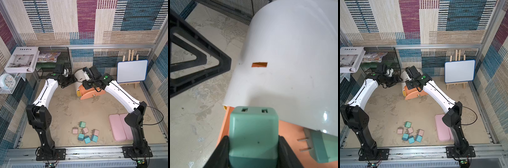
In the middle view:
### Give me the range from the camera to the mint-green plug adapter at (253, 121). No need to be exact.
Approximately 3 inches

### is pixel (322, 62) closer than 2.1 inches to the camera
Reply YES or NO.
NO

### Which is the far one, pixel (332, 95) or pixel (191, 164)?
Pixel (191, 164)

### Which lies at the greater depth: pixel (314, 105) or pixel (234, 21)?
Pixel (234, 21)

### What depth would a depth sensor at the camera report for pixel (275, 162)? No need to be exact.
Approximately 3 inches

